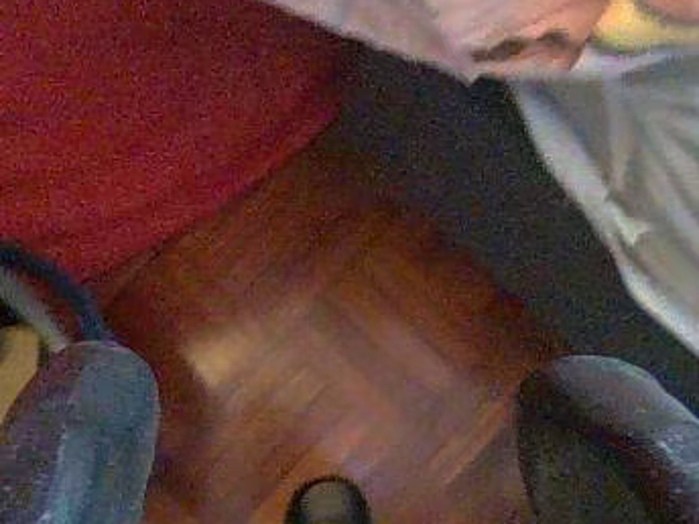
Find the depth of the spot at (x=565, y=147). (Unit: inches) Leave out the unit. 17.1
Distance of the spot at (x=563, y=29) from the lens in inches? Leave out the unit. 10.9
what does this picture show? A grainy, blurry view past two gripper fingers to a wooden floor, with red cloth at the upper left and pale cloth-like material at the upper right.
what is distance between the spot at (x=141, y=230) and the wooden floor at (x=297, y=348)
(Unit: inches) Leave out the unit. 6.5
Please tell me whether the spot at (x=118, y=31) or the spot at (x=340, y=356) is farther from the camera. spot at (x=340, y=356)
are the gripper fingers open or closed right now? The gripper fingers are open, with a wide gap between them.
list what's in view red fabric, pale fabric, wood floor, dark patch, gripper fingers
